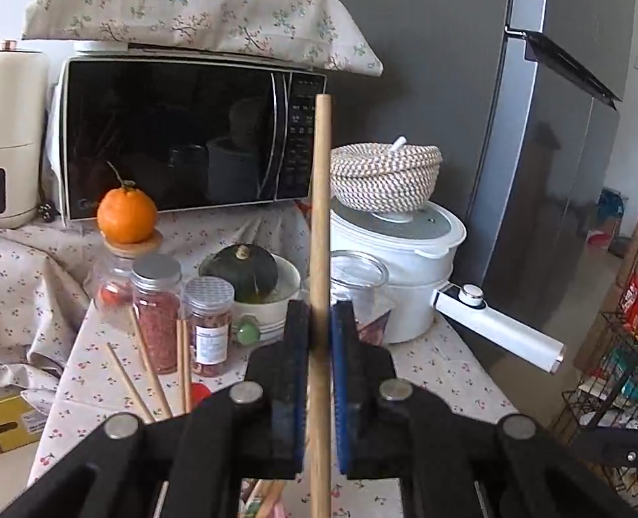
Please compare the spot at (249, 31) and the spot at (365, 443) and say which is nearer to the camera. The spot at (365, 443) is in front.
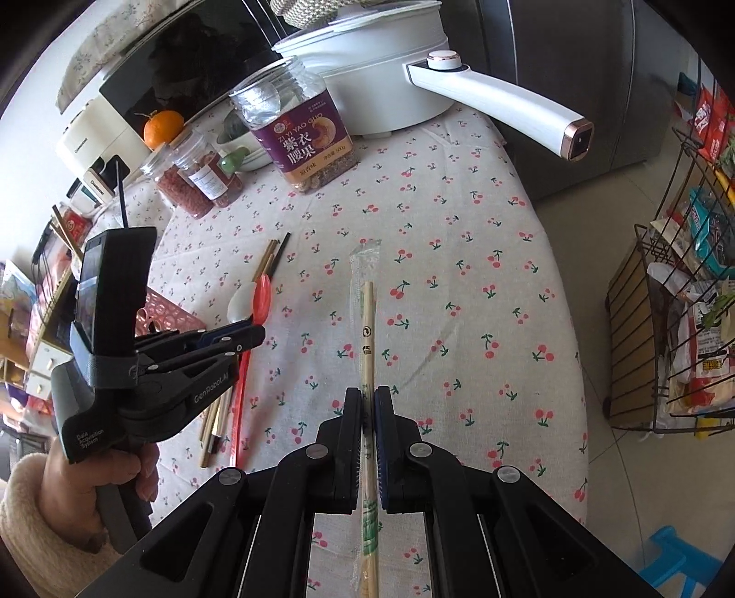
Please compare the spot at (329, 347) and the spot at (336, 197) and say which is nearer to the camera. The spot at (329, 347) is in front.
